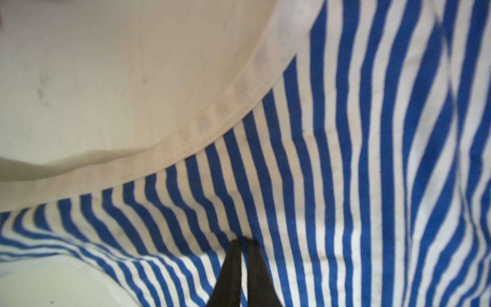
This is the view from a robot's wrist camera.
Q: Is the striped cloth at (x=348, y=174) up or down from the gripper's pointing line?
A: You'd move up.
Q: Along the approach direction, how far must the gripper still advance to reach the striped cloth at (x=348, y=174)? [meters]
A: Still 0.006 m.
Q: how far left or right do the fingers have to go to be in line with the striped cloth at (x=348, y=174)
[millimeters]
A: Looks like 50 mm right.
